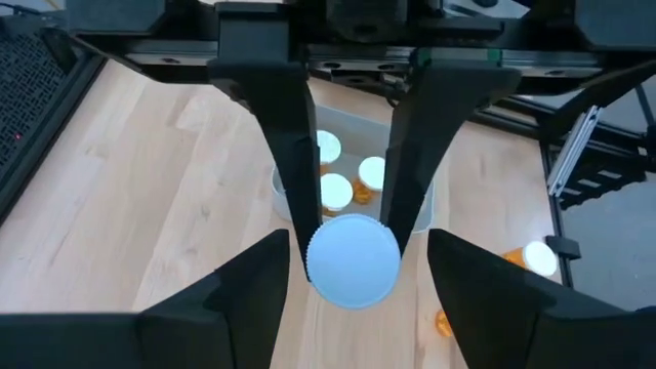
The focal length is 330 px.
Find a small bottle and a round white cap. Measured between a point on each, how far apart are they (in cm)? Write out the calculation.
Small bottle: at (367, 183), depth ≈ 40.6 cm
Round white cap: at (354, 254), depth ≈ 9.5 cm
Gap in the image plane ≈ 4.5 cm
Depth gap = 40.6 - 9.5 = 31.1 cm
Straight-line distance = √(gap in the image plane² + depth gap²) = √(4.5² + 31.1²) = 31.4 cm
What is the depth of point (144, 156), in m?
0.427
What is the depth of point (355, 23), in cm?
9.3
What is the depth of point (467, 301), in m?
0.081
